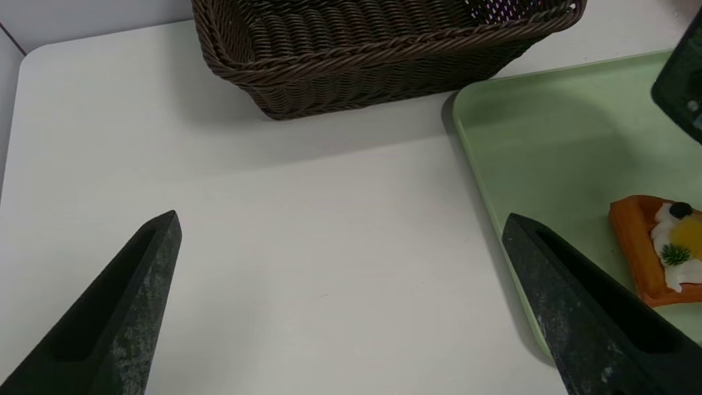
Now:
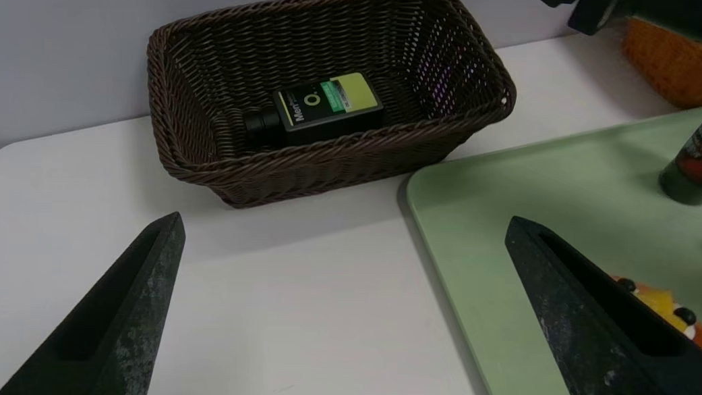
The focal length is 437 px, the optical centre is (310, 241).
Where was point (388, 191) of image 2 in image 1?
[433, 108]
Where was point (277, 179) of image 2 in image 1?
[321, 86]
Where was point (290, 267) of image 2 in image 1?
[330, 181]
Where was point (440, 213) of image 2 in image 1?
[487, 132]
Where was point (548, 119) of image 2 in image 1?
[613, 37]
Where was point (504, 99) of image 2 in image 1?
[573, 5]
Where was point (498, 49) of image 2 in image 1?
out of view
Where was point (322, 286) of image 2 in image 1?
[362, 201]
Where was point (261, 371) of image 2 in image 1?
[299, 280]
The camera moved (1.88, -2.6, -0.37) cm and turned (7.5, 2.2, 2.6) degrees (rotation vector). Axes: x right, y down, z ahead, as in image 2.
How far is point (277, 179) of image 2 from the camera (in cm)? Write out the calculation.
Match in image 1: (321, 86)
Lens distortion: small
With the camera's turn undone = (321, 86) rotated by (-7.5, -2.2, -2.6) degrees = (299, 148)
Parallax in y = 148 - 179 = -31 px
Pixels from centre = 148 - 241 = -93 px
Depth = (focal length × move down - pixels from centre × move ahead) / parallax = (437 × (-2.6) - (-93) × (-0.37)) / (-31) = (-1136.2 - 34.41) / (-31) = -1170.61 / (-31) = 37.8 cm
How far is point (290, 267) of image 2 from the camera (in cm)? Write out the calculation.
Match in image 1: (330, 181)
Lens distortion: small
With the camera's turn undone = (330, 181) rotated by (-7.5, -2.2, -2.6) degrees = (312, 238)
Parallax in y = 238 - 267 = -29 px
Pixels from centre = 238 - 241 = -3 px
Depth = (focal length × move down - pixels from centre × move ahead) / parallax = (437 × (-2.6) - (-3) × (-0.37)) / (-29) = (-1136.2 - 1.11) / (-29) = -1137.31 / (-29) = 39.2 cm
